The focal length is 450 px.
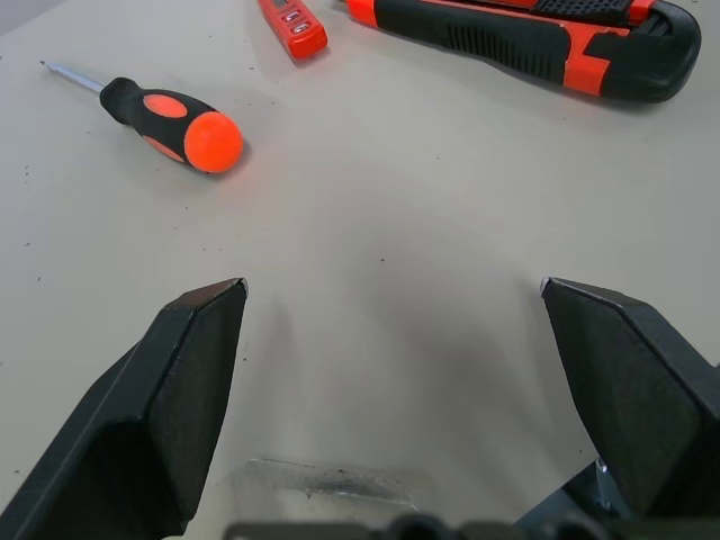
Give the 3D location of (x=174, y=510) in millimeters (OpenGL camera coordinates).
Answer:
(-27, -35, -66)

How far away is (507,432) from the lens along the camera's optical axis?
97mm

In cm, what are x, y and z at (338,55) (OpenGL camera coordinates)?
(-0.9, 9.4, -19.2)

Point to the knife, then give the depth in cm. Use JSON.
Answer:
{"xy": [540, 38], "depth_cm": 14.6}

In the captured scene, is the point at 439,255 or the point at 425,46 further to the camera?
the point at 425,46

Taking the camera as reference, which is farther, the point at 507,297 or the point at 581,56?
the point at 581,56

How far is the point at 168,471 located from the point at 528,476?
0.233 ft

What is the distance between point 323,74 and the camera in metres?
0.19

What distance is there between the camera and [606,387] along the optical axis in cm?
7.6

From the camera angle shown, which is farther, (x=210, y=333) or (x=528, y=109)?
(x=528, y=109)

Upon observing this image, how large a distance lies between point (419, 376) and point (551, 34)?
0.393 ft

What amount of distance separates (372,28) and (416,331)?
5.89 inches

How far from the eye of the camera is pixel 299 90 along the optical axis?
0.18m

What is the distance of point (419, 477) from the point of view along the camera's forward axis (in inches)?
3.79

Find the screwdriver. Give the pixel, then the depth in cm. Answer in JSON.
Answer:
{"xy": [170, 117], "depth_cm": 15.5}

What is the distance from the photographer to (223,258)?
0.14 metres

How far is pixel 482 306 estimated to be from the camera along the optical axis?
11.3cm

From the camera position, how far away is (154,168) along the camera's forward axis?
0.17 meters
